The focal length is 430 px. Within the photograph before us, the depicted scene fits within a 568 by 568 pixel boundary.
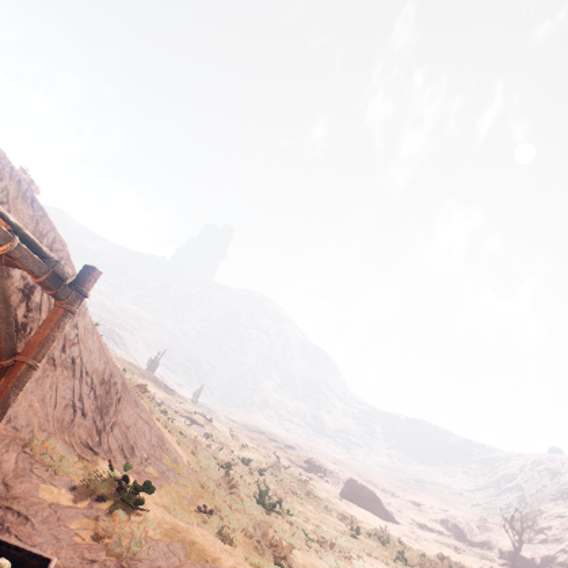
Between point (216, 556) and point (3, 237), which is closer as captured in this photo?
point (3, 237)

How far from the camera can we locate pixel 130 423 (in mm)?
11495

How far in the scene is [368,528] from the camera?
31.5 meters

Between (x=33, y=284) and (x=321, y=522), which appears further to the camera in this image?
(x=321, y=522)

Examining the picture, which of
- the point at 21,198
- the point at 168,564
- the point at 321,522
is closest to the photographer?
the point at 168,564

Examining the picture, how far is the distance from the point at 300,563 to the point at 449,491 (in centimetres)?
7626

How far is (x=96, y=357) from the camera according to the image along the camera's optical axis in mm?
11172

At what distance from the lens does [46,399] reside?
30.5 ft

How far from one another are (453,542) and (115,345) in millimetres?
59733

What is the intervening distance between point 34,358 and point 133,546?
3.27 meters

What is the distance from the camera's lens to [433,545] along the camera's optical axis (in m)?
43.3

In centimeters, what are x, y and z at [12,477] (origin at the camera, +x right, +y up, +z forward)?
(-429, -311, 745)

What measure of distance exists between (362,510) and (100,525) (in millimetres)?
41015

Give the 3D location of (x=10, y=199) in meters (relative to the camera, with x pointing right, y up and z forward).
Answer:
(-6.09, 1.90, 10.36)

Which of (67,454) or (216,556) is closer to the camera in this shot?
(216,556)

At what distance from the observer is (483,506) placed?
227ft

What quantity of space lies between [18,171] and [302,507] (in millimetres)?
24128

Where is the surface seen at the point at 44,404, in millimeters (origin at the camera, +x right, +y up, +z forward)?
(-4704, -2397, 9161)

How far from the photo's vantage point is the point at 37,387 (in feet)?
29.8

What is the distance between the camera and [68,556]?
659 centimetres

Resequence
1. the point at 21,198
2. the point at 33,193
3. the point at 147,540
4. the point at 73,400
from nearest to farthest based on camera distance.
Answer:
the point at 147,540, the point at 73,400, the point at 21,198, the point at 33,193

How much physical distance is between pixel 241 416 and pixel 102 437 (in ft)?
230

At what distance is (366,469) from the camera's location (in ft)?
258
